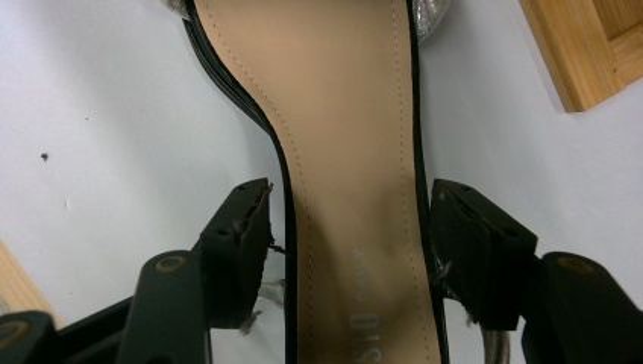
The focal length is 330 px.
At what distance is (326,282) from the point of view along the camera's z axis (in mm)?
111

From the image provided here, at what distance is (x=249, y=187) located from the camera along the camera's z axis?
0.094 metres

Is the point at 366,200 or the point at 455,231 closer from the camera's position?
the point at 455,231

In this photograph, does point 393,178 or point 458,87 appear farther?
point 458,87

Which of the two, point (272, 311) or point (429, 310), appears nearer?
point (429, 310)

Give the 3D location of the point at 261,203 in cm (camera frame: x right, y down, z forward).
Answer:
(-1.6, 0.6, 8.7)

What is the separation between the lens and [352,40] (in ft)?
0.377

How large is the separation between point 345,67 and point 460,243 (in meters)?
0.070

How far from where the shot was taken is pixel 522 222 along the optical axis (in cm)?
15.4

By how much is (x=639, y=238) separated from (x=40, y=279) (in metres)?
0.280

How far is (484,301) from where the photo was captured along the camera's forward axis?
2.82 inches

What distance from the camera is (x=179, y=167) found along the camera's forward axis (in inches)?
5.59

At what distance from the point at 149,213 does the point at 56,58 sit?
2.84 inches

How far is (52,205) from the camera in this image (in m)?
0.141

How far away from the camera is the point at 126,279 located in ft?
0.485

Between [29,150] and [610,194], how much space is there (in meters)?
0.261

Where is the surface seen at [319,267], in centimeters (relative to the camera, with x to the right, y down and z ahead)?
(-0.1, 2.8, 10.7)

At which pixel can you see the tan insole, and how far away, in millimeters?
(345, 152), 115 millimeters
